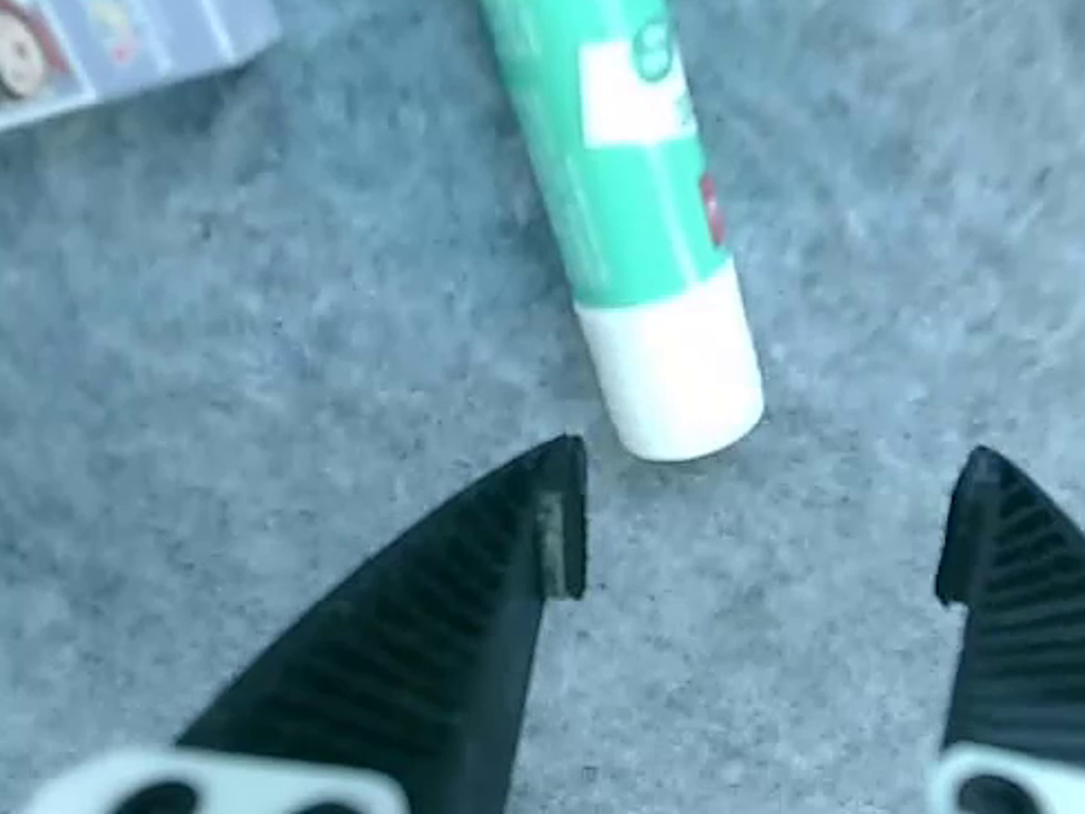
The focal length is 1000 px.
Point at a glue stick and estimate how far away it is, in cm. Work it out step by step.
Pixel: (582, 83)
Edge pixels: (517, 114), (682, 63)
Apparent size = sqrt((682 - 517)^2 + (114 - 63)^2) = 173 px
Actual size ≈ 2.0 cm
Distance from the camera = focal length * actual size / apparent size = 1000 * 2.0 / 173 = 11.6 cm
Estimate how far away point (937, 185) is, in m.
0.13
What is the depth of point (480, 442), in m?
0.14
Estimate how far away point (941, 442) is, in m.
0.14
